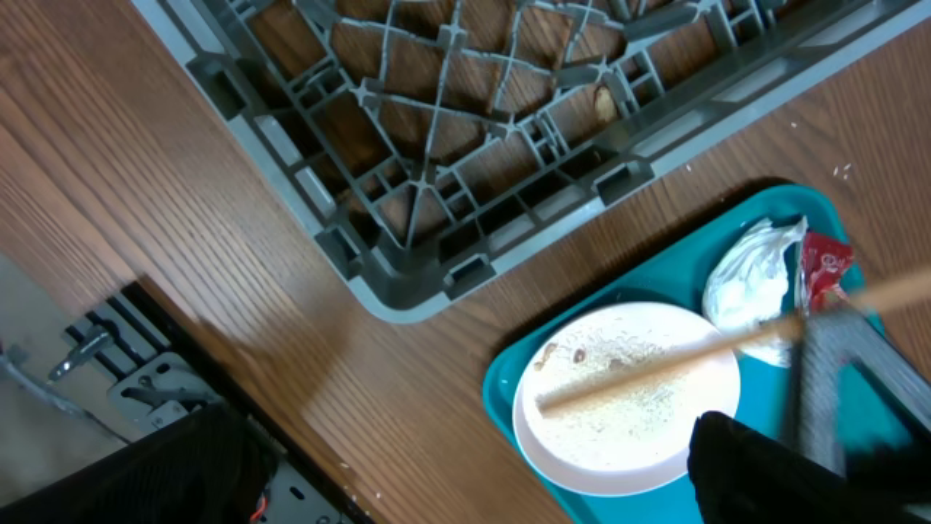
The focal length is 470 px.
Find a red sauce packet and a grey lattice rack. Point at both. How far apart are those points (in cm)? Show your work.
Red sauce packet: at (825, 255), depth: about 33.7 cm
Grey lattice rack: at (409, 275), depth: about 29.4 cm
Difference in the image plane: about 29.4 cm
Depth difference = 33.7 - 29.4 = 4.3 cm
Straight-line distance = sqrt(difference in the image plane^2 + depth difference^2) = sqrt(29.4^2 + 4.3^2) = 29.7 cm
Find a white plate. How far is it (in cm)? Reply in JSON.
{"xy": [664, 325], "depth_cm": 37.2}
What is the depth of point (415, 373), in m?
0.387
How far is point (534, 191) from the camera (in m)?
0.321
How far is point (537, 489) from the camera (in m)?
0.435
